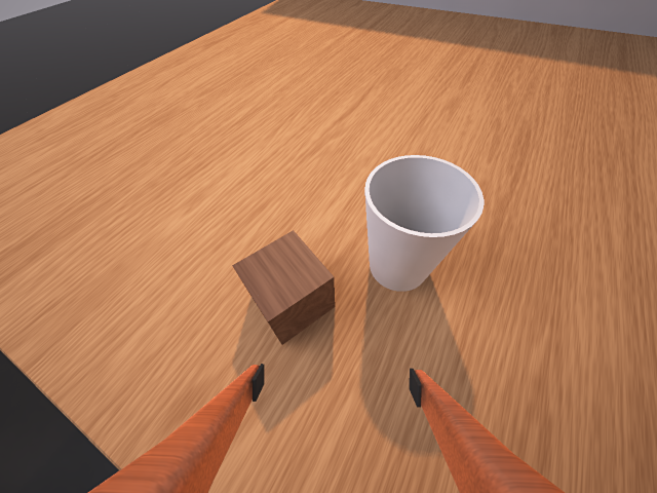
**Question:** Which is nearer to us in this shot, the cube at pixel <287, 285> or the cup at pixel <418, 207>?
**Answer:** The cube, I think.

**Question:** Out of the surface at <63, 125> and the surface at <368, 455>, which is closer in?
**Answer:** The surface at <368, 455> sits closer.

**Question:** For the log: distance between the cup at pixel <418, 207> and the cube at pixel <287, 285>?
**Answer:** Roughly 13.8 cm in a straight line.

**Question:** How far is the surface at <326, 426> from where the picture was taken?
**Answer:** That's 20.4 cm.

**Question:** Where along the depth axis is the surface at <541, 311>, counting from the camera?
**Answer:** Looks like 24.9 cm.

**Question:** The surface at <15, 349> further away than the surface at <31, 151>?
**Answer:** No.

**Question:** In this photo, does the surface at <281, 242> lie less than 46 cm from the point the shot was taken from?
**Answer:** Yes.

